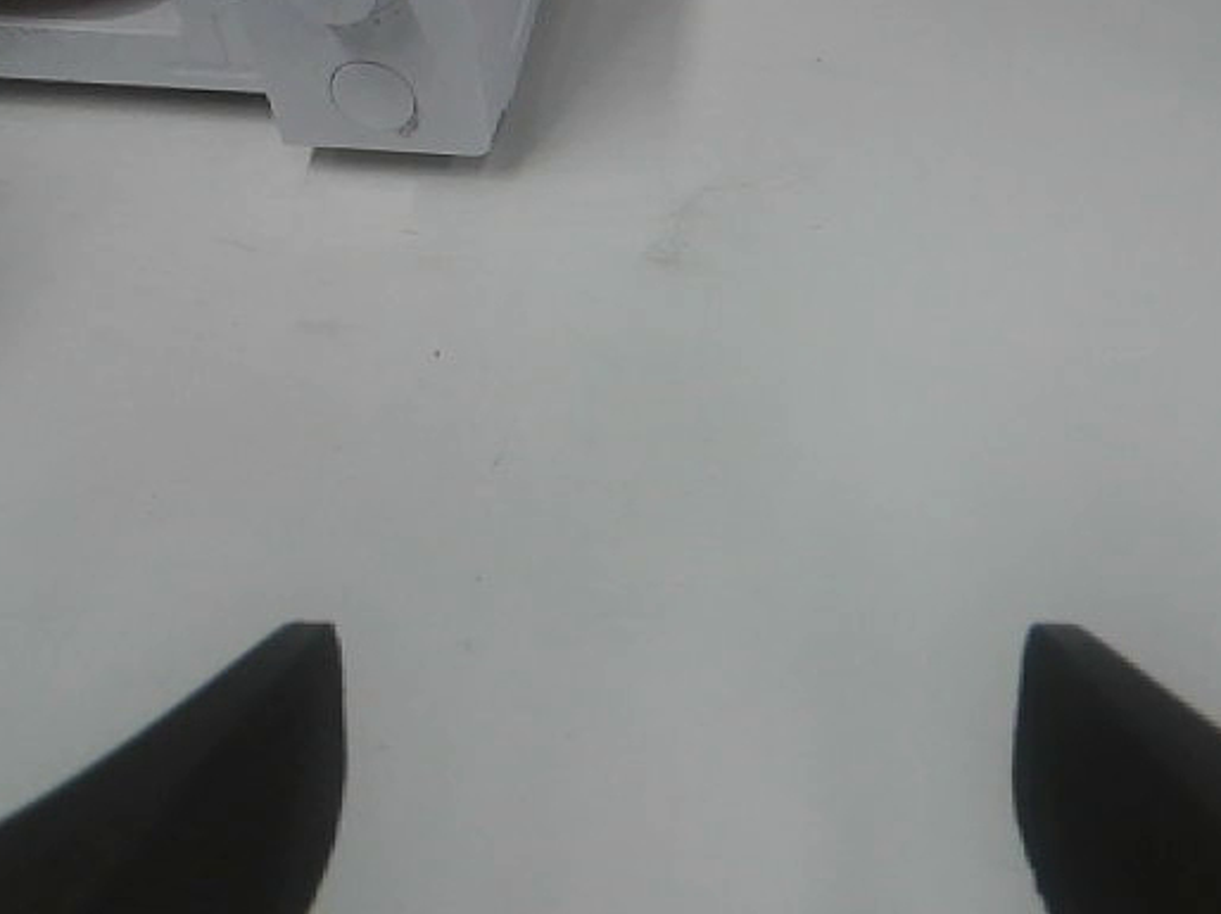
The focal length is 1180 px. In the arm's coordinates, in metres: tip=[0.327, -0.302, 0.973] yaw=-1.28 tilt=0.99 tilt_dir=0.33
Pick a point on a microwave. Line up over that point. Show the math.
Microwave: pixel (402, 13)
Spot straight below the gripper: below the image
Error right in the image ~ -0.113 m
Error up in the image ~ 0.347 m
Image right, in the arm's axes = (cos(yaw), sin(yaw)) = (cos(-1.28), sin(-1.28)) = (0.287, -0.958)
Image up, in the arm's axes = (-sin(yaw), cos(yaw)) = (0.958, 0.287)
Move = error right * image right + error up * image up = -0.113 * (0.287, -0.958) + 0.347 * (0.958, 0.287) = (0.300, 0.208) m
Goal = tip + move = (0.327, -0.302) + (0.300, 0.208) = (0.627, -0.094) m
Length of the move = sqrt(0.300**2 + 0.208**2) = 0.365 m
Lined up before the move (within 0.02 m)? 0.365 >= 0.02, so no
